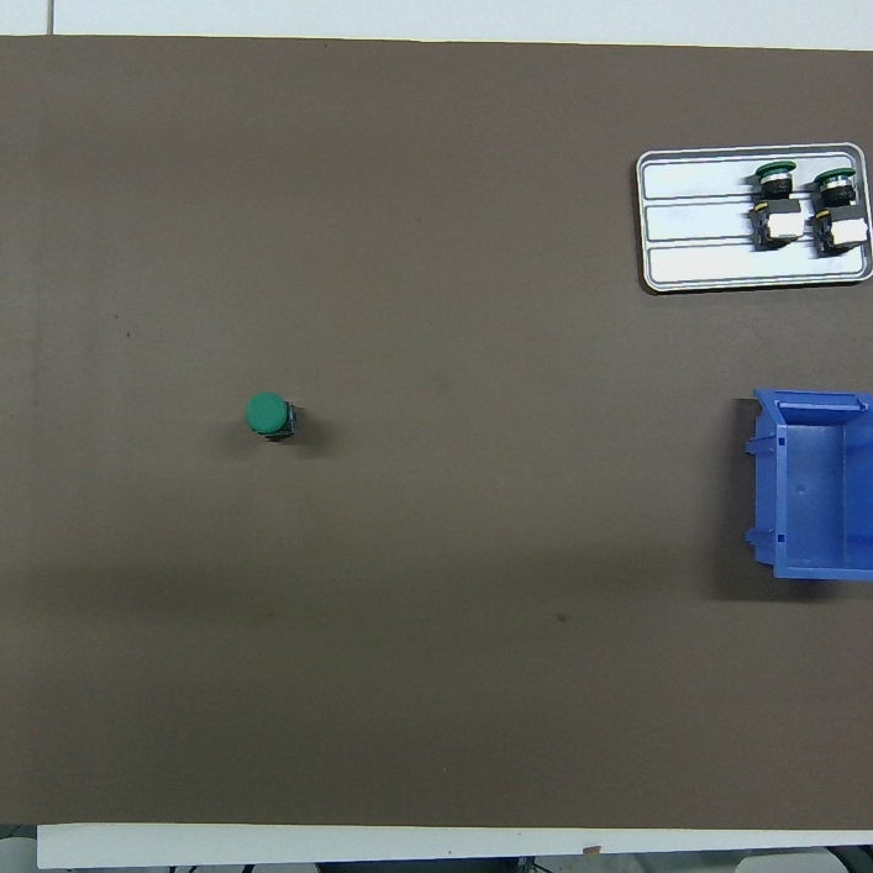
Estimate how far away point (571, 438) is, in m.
0.85
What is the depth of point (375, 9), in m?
0.89
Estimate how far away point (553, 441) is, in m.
0.85
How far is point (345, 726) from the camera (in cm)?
83.0
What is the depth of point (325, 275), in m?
0.87
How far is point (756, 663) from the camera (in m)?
0.84
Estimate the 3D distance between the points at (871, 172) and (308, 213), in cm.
58.5
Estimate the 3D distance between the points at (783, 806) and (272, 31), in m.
0.94
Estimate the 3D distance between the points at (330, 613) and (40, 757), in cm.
30.8
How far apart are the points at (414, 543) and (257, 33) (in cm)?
55.5
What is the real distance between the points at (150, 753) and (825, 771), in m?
0.65
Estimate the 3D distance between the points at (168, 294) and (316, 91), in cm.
26.1
